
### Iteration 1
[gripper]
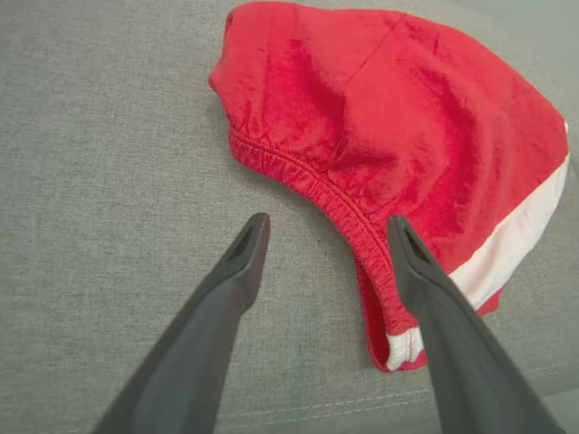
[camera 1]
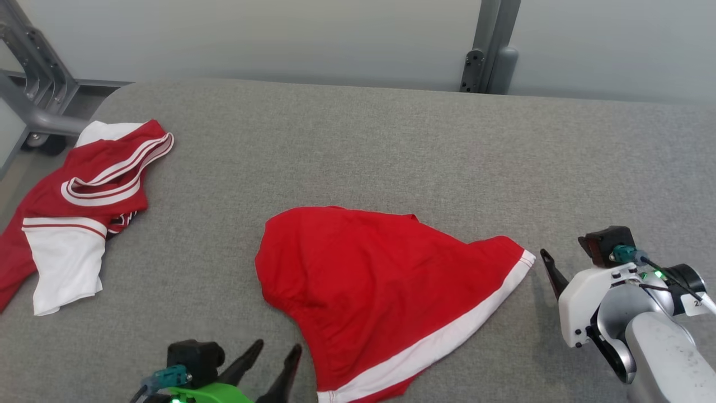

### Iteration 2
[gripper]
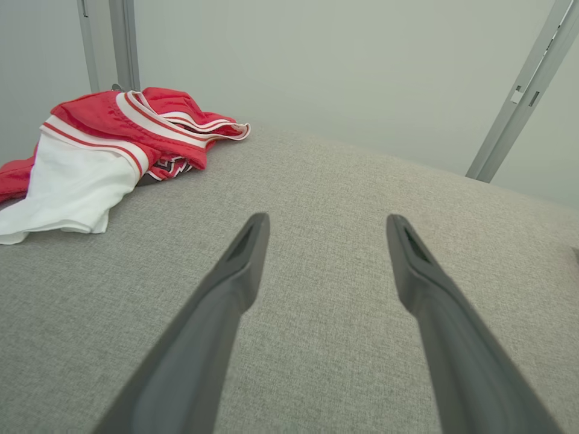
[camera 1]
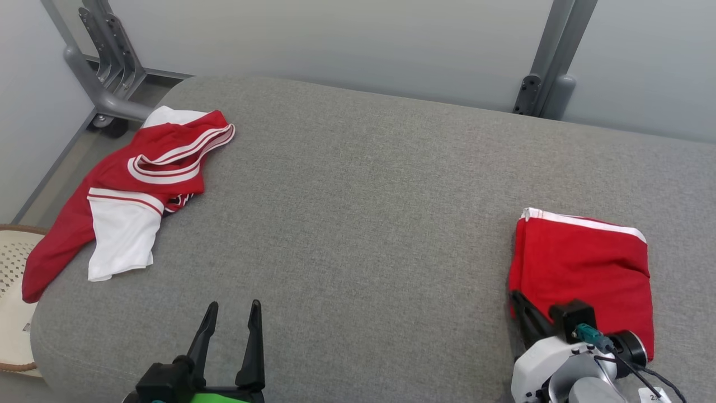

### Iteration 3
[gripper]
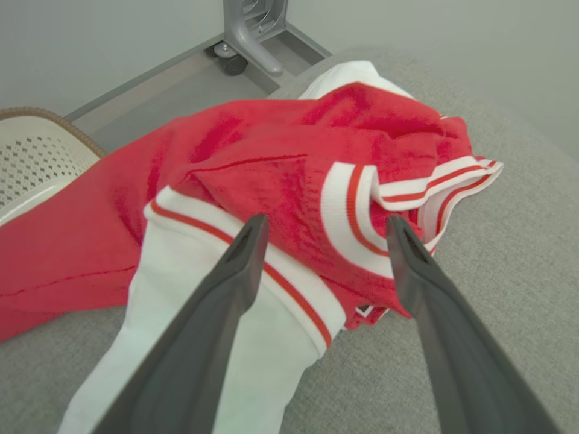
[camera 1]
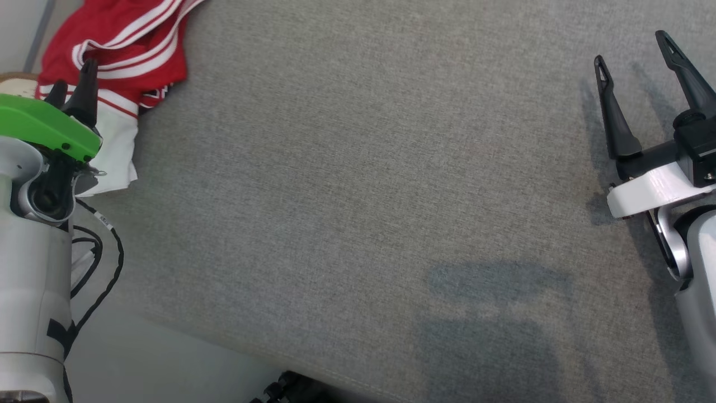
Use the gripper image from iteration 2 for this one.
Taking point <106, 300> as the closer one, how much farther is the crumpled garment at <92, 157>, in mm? 72 mm
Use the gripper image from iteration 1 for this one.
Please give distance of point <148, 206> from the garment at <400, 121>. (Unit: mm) 148 mm
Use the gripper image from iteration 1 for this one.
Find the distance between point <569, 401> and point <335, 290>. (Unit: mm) 205 mm
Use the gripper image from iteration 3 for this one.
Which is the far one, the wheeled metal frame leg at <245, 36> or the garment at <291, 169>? the wheeled metal frame leg
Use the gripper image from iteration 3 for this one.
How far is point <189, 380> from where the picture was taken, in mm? 61 mm
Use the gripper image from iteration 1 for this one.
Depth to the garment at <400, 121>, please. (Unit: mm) 158 mm
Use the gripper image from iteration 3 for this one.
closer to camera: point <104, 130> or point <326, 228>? point <326, 228>
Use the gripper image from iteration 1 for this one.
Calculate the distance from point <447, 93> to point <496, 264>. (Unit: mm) 116 mm
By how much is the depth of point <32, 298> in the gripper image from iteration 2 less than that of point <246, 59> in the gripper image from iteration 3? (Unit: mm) 477 mm
